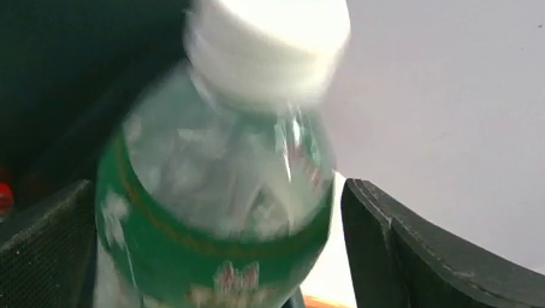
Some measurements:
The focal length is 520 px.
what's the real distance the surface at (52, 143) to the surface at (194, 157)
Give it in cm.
42.2 cm
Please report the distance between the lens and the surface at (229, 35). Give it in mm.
115 mm
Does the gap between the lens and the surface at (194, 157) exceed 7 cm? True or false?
True
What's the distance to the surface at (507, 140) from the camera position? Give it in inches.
27.3 in
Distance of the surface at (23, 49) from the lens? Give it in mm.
380 mm
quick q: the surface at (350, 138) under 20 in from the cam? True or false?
False
